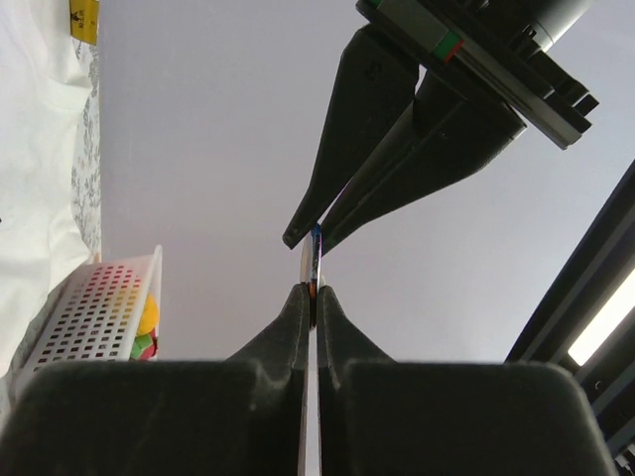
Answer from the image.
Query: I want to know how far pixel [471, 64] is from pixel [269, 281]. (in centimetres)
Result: 69.9 cm.
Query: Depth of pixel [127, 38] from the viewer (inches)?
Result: 20.5 in.
